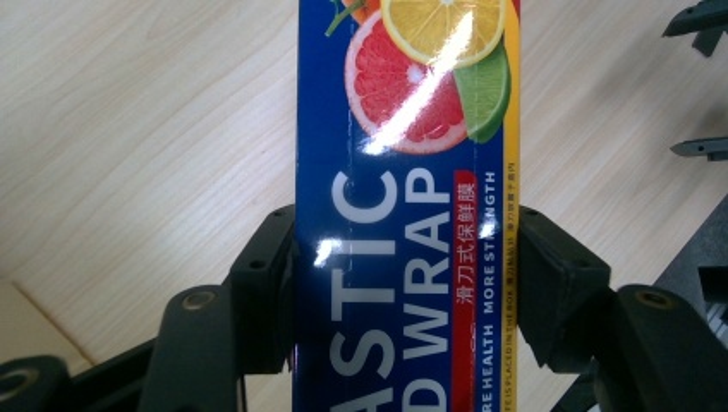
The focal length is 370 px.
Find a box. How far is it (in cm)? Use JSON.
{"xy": [407, 165], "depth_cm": 8.5}
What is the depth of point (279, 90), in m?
0.27
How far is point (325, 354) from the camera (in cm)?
8.4
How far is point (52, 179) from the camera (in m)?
0.24
